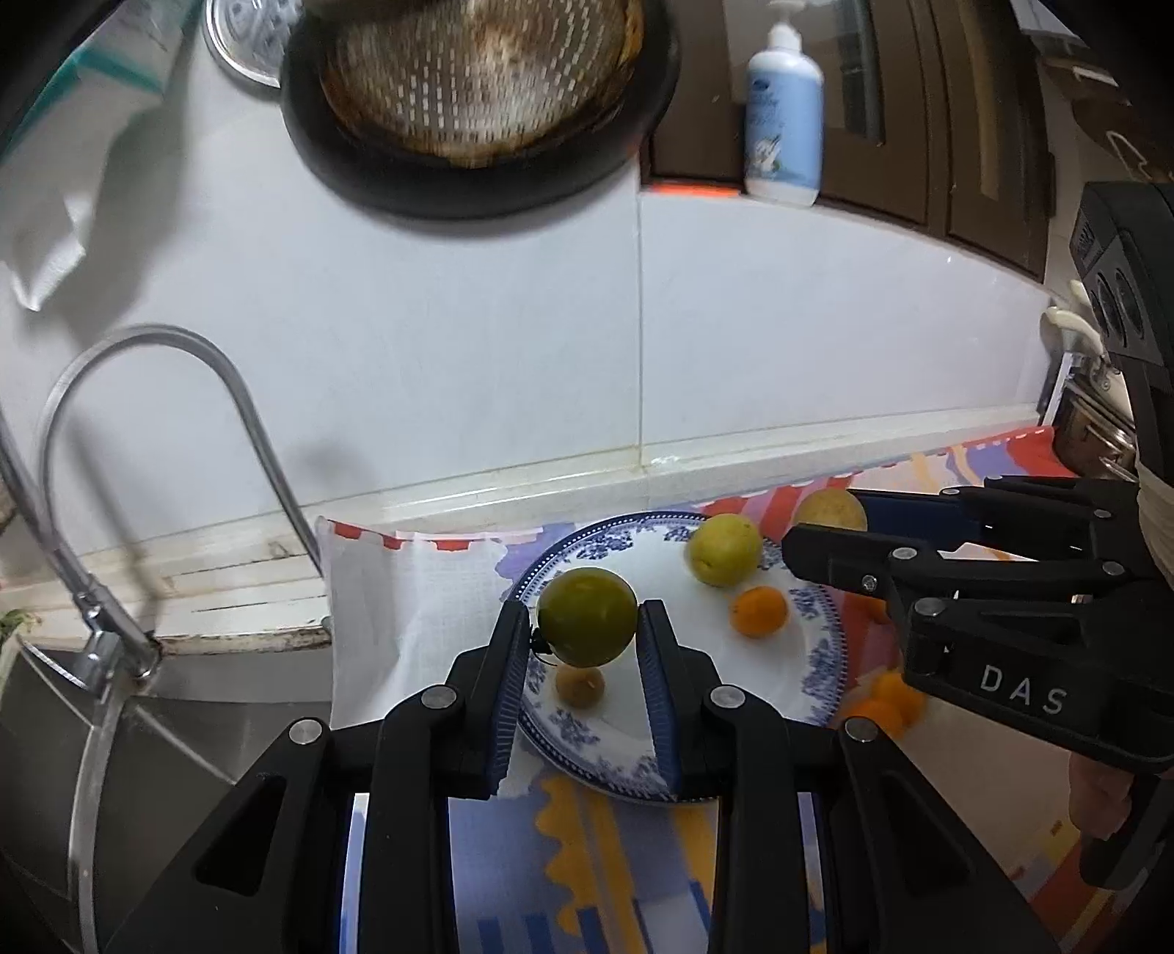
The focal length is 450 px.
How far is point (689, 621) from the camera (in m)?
0.278
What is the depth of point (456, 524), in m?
0.328
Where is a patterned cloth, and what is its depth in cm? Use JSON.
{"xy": [608, 845], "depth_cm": 17.1}
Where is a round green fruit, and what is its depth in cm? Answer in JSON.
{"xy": [588, 615], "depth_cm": 11.1}
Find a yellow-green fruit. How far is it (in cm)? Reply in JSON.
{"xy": [722, 551], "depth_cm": 27.5}
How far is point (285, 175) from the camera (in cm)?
16.9
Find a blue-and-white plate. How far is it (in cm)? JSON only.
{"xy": [623, 724], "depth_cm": 22.4}
